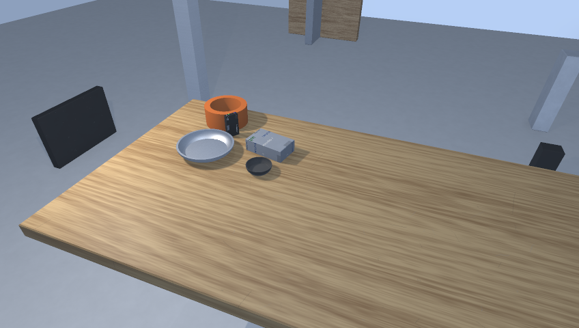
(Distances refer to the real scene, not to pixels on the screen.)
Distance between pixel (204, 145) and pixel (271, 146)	15.8 centimetres
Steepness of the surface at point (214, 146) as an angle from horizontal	0°
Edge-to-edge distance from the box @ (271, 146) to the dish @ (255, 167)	2.0 centimetres
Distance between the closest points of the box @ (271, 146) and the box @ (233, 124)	5.5 centimetres
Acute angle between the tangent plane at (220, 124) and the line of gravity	0°
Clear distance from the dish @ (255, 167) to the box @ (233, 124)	12.3 centimetres
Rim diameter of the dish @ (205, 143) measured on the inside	11.6 centimetres
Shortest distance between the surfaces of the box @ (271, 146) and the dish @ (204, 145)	2.5 centimetres
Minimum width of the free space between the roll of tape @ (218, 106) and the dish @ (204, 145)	2.5 centimetres
